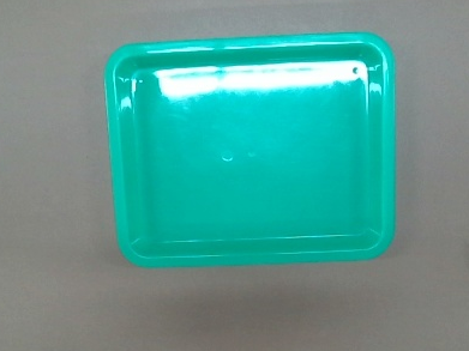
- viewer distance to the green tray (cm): 57
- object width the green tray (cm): 33
